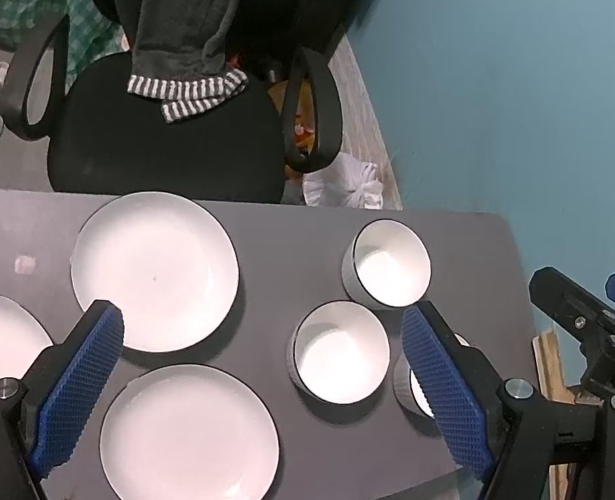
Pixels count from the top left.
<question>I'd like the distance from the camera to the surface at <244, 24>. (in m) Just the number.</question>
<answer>0.775</answer>
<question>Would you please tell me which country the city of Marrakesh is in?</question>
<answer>Marrakesh is in Morocco.</answer>
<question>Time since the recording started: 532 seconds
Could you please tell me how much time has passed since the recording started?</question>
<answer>532 seconds have passed since the recording started.</answer>
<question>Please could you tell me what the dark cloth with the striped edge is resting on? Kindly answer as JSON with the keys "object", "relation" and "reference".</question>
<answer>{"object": "dark cloth with striped edge", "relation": "on", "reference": "black chair"}</answer>
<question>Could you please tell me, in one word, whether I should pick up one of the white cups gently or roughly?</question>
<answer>Gently</answer>
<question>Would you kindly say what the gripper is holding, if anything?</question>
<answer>The gripper does not appear to be holding anything.</answer>
